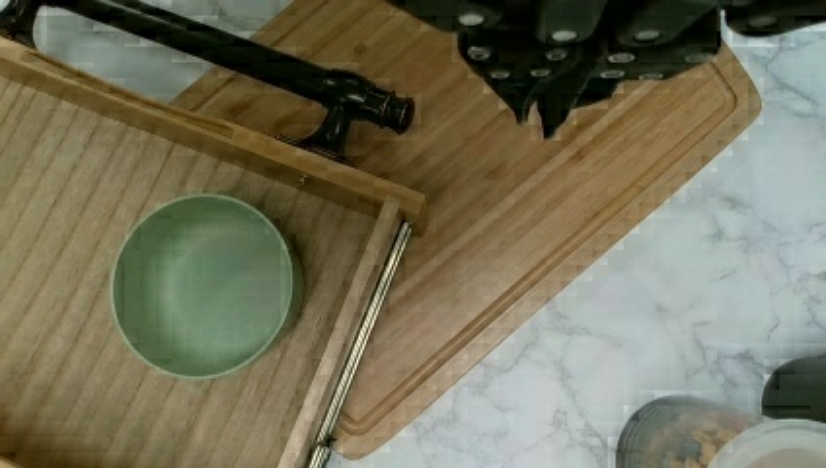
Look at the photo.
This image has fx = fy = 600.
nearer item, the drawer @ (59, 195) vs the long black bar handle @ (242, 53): long black bar handle
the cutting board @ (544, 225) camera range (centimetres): 43.6
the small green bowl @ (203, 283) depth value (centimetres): 42.8
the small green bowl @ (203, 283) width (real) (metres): 0.121
